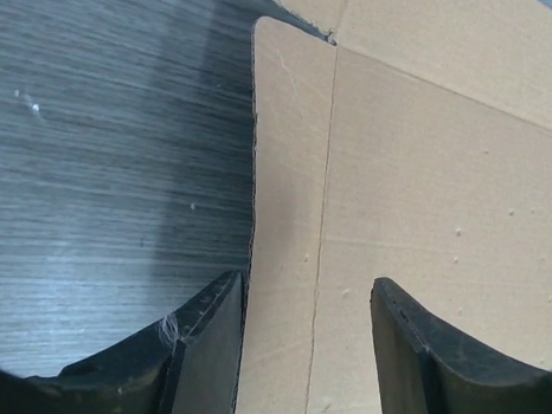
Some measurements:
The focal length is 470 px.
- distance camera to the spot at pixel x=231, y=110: 0.190 metres.
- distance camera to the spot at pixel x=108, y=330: 0.195 metres.
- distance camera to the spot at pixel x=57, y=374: 0.190 metres.
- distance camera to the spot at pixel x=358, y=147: 0.213 metres.
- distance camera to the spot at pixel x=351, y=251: 0.217 metres.
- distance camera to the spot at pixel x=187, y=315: 0.106 metres.
